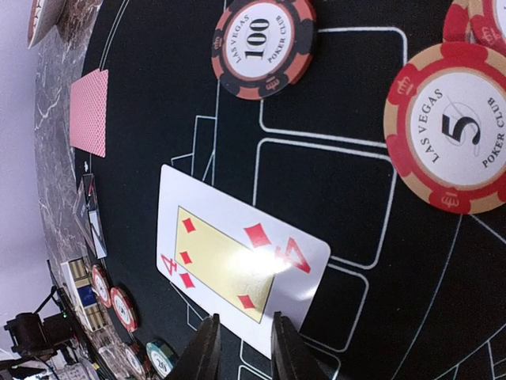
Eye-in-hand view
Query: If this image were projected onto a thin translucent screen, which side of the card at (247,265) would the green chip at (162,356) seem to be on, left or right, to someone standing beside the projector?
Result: Left.
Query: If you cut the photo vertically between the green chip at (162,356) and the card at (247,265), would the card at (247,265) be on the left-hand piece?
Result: No.
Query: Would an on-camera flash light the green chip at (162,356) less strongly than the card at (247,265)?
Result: Yes.
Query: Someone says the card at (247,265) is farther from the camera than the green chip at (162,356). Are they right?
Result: No.
